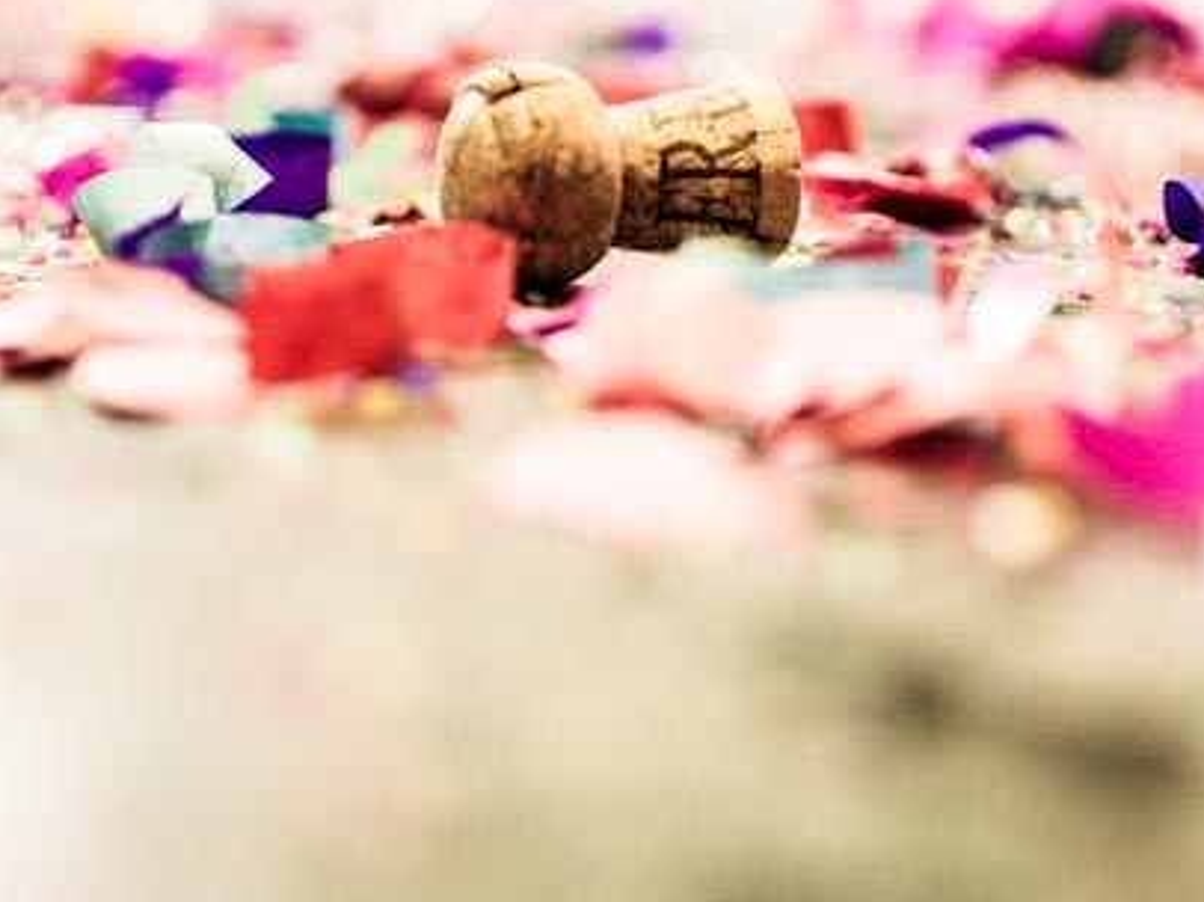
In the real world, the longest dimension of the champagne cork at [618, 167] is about 1.8 inches.
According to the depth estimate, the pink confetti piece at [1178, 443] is 12.2 inches from the camera.
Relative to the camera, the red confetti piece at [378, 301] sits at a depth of 13.5 inches.
